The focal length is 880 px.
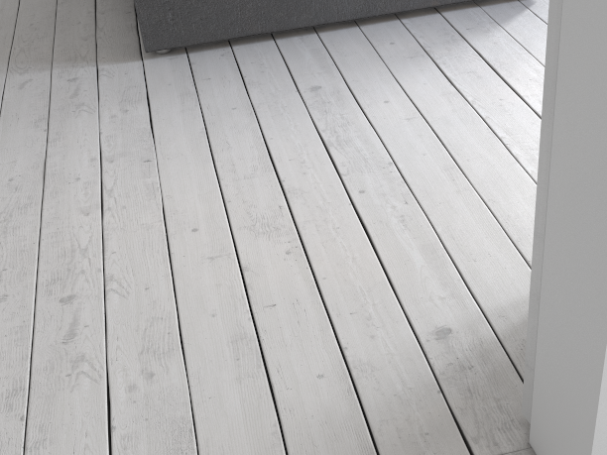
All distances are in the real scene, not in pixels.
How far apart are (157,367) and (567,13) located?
4.02ft

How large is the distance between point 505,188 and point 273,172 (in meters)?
0.70

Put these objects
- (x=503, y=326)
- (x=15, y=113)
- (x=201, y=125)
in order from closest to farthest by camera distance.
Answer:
(x=503, y=326) < (x=201, y=125) < (x=15, y=113)

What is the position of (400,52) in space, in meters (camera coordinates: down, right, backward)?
(-0.67, 0.37, -3.34)

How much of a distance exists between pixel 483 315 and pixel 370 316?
0.27 m

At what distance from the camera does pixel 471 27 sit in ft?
11.4

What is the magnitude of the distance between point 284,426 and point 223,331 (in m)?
0.35

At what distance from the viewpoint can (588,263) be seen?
4.21ft

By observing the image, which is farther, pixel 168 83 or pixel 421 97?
pixel 168 83

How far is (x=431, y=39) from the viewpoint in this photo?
3410 millimetres

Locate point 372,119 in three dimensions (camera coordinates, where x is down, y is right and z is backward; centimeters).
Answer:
(-36, 23, -290)

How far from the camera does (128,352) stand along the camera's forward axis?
6.74 ft

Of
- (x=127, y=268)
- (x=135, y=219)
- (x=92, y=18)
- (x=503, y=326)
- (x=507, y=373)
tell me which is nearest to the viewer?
(x=507, y=373)

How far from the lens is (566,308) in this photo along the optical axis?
1.40 m

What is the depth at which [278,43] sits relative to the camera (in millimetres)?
3513

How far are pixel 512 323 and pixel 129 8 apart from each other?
2.63 m

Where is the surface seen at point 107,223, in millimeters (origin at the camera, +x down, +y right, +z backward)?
(-11, -553, -2524)

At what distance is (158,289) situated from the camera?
2.24 m

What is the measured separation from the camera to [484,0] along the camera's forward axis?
370 cm

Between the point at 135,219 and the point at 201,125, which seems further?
the point at 201,125

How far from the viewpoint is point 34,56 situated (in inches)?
142

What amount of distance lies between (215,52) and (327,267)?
60.1 inches

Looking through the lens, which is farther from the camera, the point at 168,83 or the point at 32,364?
the point at 168,83
